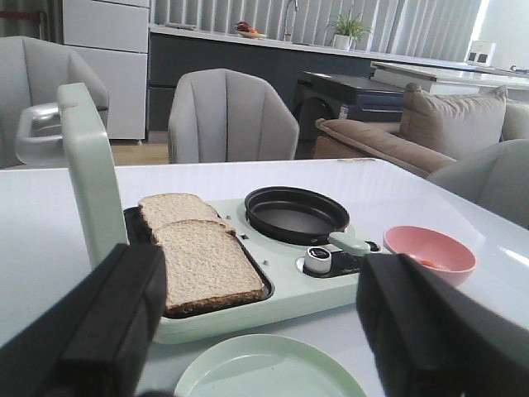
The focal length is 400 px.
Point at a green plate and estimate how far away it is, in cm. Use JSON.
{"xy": [269, 367], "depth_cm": 42.8}
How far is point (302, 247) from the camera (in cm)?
56.1
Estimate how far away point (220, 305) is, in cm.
42.3
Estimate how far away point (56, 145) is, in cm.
33.0
